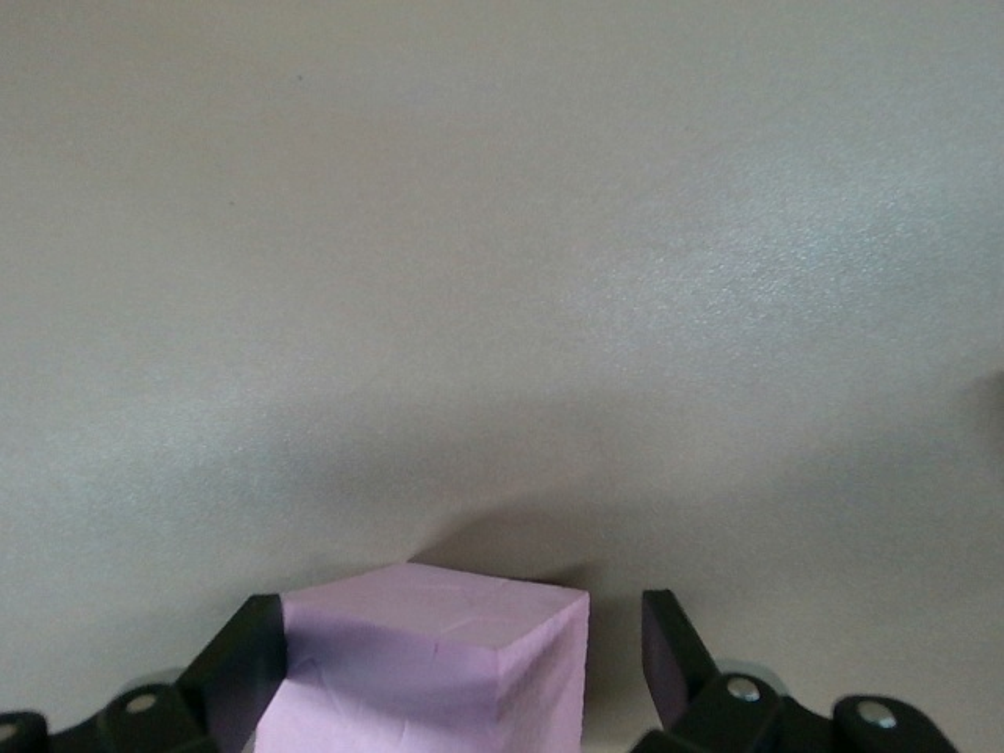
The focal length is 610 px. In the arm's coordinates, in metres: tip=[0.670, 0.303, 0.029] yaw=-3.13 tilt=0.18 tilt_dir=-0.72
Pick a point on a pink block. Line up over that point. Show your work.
Pink block: pixel (432, 659)
Spot straight below the gripper: (465, 600)
Error right in the picture ≈ 0.000 m
Error up in the picture ≈ 0.000 m
Picture right, in the arm's axes = (cos(yaw), sin(yaw)) = (cos(-3.13), sin(-3.13)) = (-1.000, -0.012)
Picture up, in the arm's axes = (-sin(yaw), cos(yaw)) = (0.012, -1.000)
Move = error right × picture right + error up × picture up = 0.000 × (-1.000, -0.012) + 0.000 × (0.012, -1.000) = (0.000, 0.000) m
Goal = tip + move = (0.670, 0.303) + (0.000, 0.000) = (0.670, 0.303) m
Length of the move = √(0.000² + 0.000²) = 0.000 m
Lined up before moving (within 0.02 m)? 0.000 < 0.02, so yes
